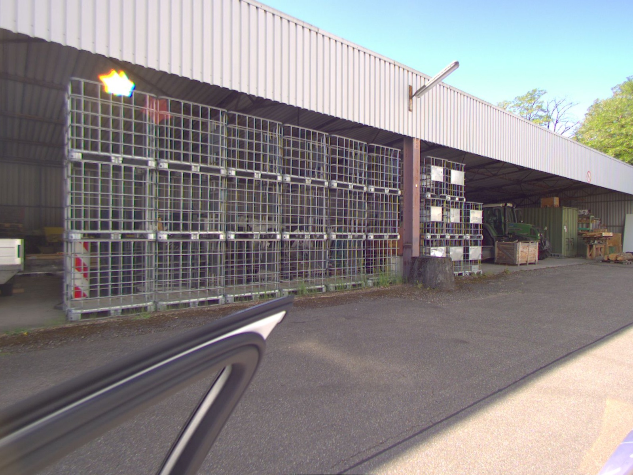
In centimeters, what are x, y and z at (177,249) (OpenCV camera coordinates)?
(-271, 22, 780)

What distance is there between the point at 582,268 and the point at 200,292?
49.6 feet

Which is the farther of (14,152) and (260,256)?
(14,152)

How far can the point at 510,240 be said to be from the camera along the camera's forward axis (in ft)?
57.8

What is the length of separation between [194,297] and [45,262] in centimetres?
674

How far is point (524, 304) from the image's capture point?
7.70m

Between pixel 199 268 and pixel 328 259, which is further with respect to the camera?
pixel 328 259

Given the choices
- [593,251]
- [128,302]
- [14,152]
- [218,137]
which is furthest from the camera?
[593,251]

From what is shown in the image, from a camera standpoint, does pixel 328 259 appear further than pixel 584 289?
No

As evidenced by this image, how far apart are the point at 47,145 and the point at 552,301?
17.3 meters

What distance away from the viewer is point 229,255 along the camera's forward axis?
8820mm

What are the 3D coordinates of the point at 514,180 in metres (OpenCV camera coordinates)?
(14.24, -3.95, 27.62)

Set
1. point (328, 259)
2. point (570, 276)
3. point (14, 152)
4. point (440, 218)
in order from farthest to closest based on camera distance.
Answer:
point (14, 152)
point (570, 276)
point (440, 218)
point (328, 259)

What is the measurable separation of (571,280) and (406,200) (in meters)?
5.59

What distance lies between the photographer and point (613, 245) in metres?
23.3

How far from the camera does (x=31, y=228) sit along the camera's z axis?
17259mm

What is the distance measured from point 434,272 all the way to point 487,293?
131 centimetres

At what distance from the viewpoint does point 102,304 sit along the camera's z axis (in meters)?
6.50

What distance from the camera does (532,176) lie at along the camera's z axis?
2663 centimetres

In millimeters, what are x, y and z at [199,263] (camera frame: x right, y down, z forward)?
(-2343, 502, 7966)

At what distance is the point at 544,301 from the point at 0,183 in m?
20.0

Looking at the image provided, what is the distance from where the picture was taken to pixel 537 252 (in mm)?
17135

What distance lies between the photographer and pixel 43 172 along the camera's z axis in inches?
689
